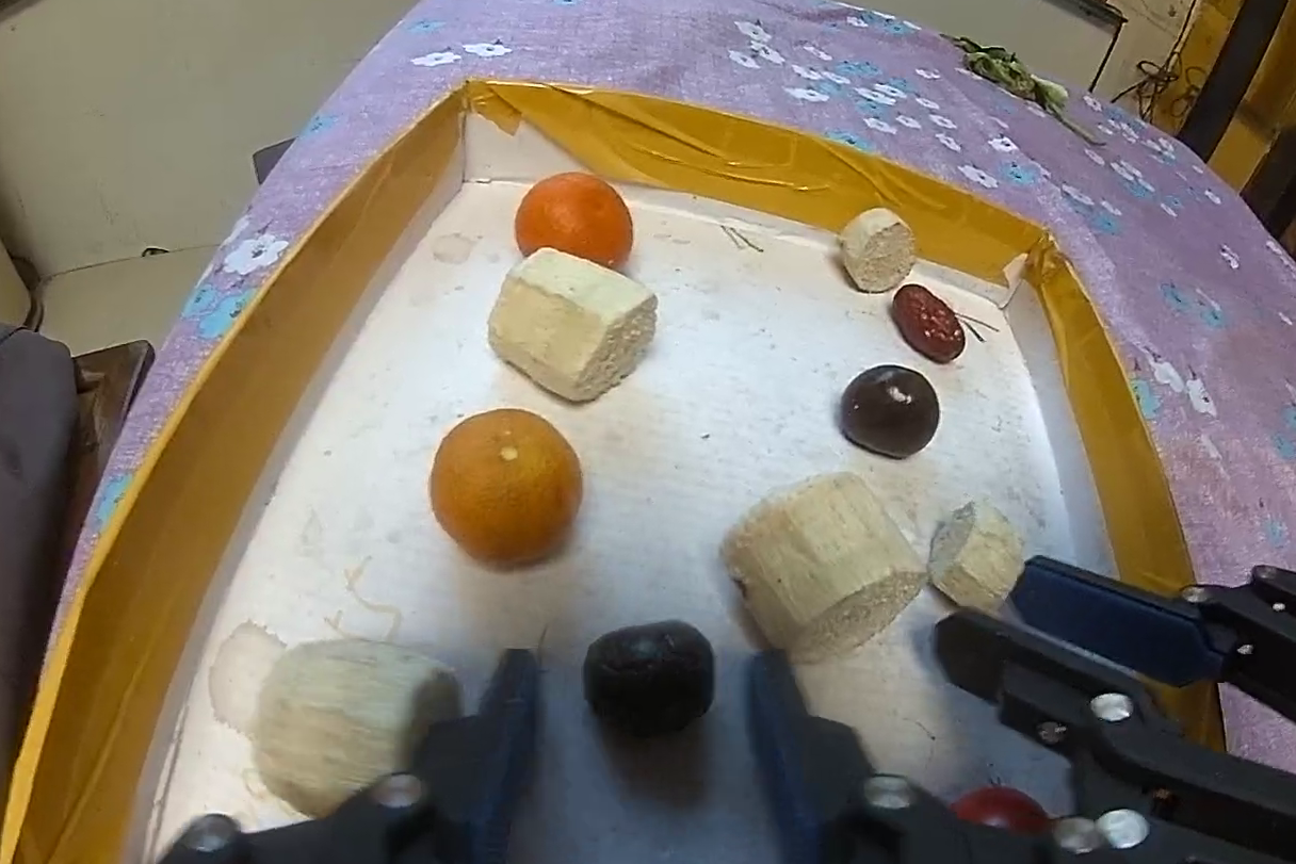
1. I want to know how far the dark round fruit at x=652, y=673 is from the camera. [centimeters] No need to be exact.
11 centimeters.
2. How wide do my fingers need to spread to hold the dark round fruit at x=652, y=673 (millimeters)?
24 millimeters.
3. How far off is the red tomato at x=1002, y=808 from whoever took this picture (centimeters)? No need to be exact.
10 centimeters.
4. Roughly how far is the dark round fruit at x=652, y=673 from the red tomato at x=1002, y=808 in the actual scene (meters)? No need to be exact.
0.07 meters.
